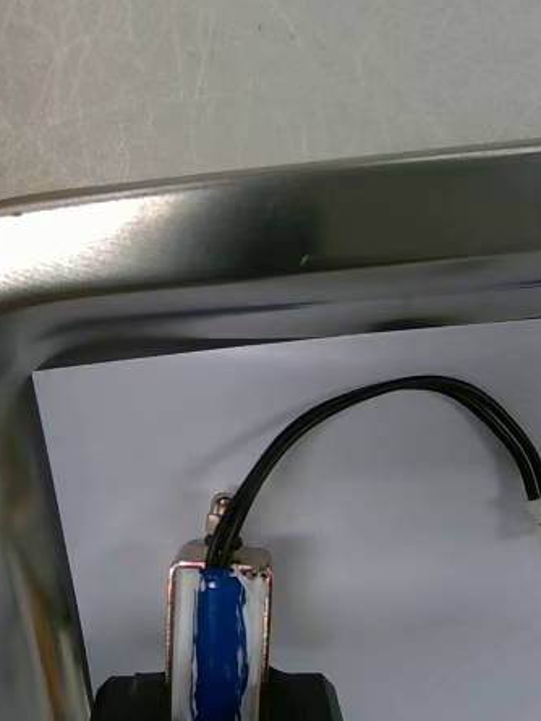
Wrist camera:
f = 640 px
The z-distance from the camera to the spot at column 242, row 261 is 2.8 in.
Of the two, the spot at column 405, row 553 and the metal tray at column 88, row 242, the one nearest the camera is the metal tray at column 88, row 242.
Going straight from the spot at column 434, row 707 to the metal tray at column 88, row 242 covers 4.1 in.
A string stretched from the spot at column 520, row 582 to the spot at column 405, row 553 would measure 0.9 in.
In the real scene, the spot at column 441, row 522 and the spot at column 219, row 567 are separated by 1.6 in, point to point.
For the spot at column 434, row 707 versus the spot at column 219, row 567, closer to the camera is the spot at column 219, row 567.
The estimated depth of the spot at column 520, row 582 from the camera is 4.5 in.
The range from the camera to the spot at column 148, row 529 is 4.2 in.
